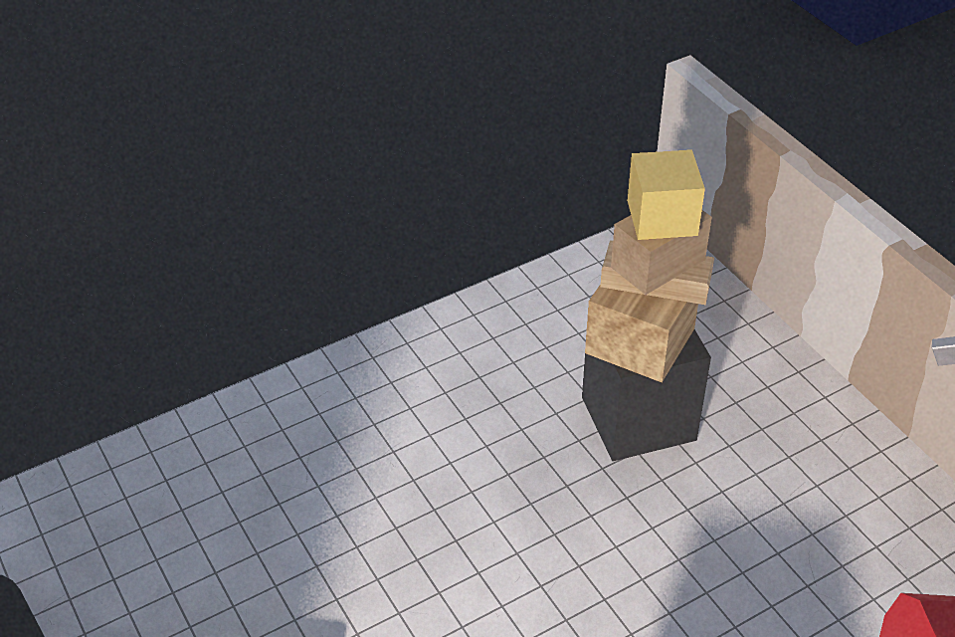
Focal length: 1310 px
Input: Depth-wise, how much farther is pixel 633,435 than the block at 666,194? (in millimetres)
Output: 114 mm
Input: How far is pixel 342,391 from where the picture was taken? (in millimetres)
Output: 847 mm
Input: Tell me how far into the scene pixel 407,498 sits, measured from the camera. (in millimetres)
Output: 787 mm
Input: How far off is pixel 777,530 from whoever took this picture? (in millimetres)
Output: 768 mm
